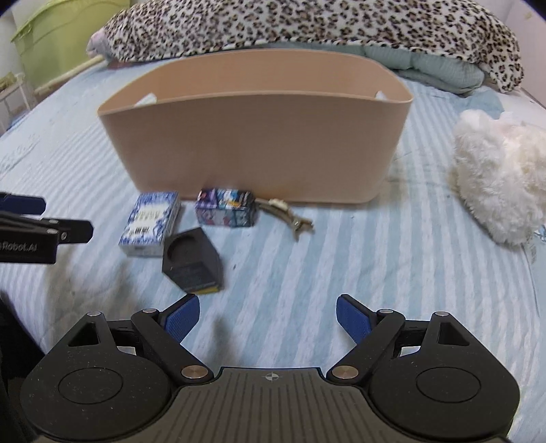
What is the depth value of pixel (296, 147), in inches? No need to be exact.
7
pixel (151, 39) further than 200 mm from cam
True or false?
True
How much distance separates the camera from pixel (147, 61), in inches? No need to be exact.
27
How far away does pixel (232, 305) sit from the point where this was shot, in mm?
191
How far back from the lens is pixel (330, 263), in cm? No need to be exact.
21
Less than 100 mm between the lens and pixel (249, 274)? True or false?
False
